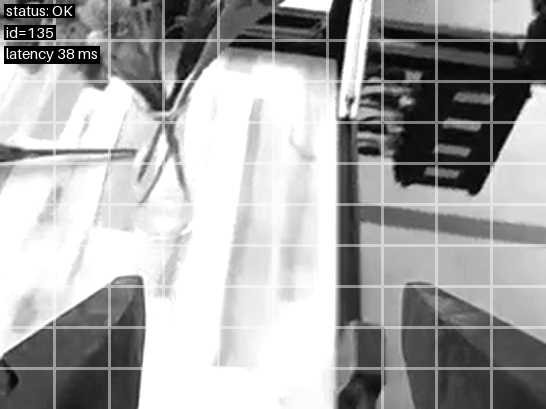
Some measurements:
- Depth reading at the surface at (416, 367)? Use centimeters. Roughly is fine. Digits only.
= 10
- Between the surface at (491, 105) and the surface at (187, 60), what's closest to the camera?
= surface at (187, 60)
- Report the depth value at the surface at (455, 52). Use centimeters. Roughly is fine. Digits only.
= 81
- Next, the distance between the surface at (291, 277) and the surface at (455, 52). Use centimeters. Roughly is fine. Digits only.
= 39
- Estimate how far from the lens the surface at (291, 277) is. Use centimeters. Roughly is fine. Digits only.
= 58
